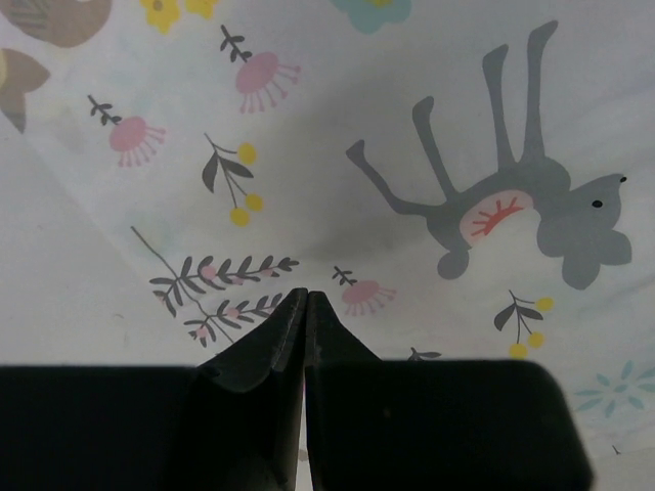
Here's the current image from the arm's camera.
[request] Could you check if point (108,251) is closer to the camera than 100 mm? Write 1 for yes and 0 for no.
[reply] 0
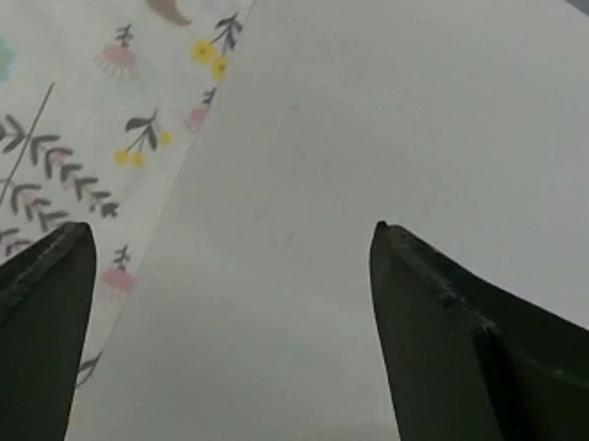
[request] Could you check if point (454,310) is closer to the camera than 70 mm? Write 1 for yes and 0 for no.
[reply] 0
